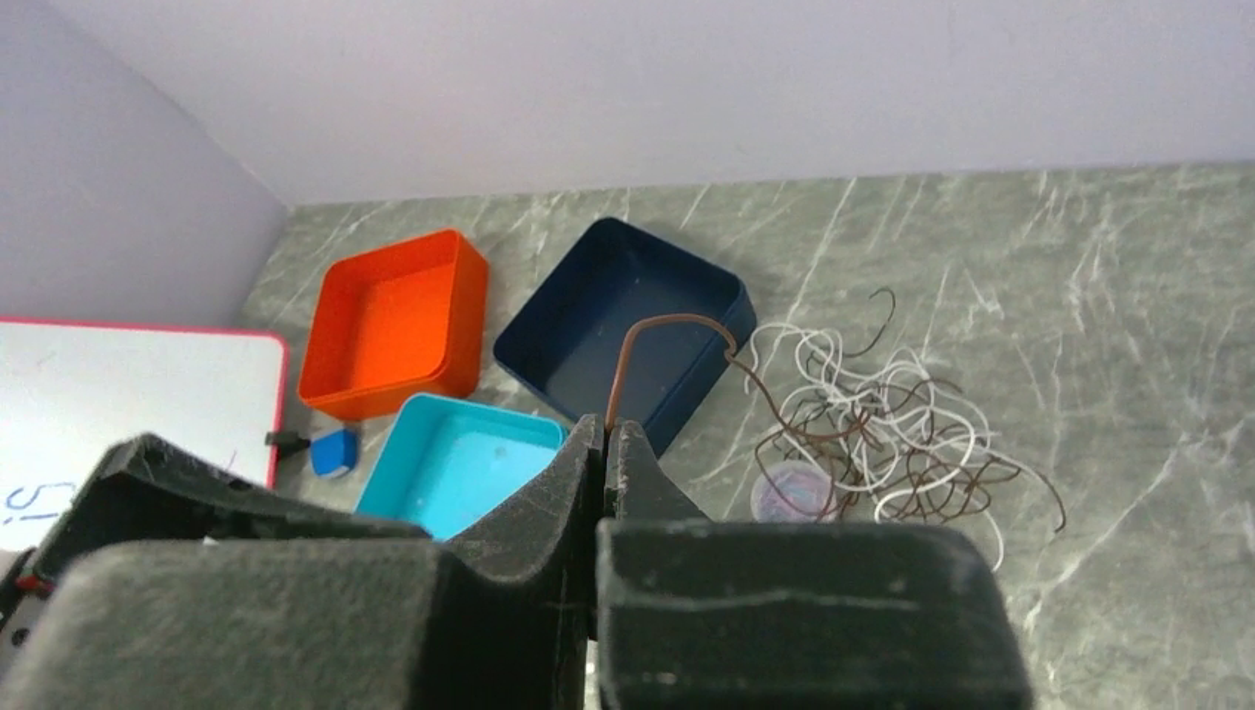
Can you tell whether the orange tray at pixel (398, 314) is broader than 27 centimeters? No
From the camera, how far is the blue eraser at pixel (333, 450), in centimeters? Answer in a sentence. Relative to the camera, the blue eraser at pixel (333, 450) sits at a depth of 66 centimeters.
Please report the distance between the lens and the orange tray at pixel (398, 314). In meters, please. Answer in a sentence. The depth of the orange tray at pixel (398, 314) is 0.75 meters.
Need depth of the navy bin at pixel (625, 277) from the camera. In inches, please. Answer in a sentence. The navy bin at pixel (625, 277) has a depth from the camera of 26 inches.
